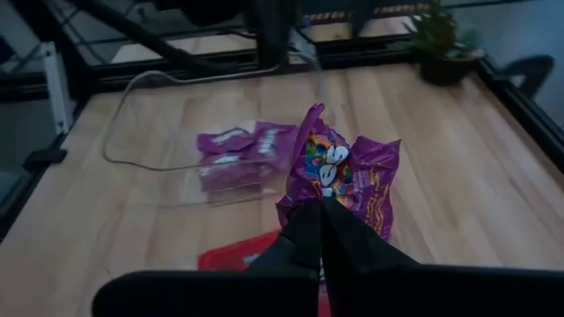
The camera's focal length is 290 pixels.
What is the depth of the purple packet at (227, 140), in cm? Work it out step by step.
Actual span ≈ 8.5 cm
Opposite edges: (196, 145), (254, 136)
Span in pixels = √((254 - 196)² + (145 - 136)²) = 59 px
Depth = focal length × actual span / span in pixels = 290 × 8.5 / 59 = 41.8 cm
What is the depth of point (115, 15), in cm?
45.2
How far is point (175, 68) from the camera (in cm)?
56.8
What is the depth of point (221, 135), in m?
0.423
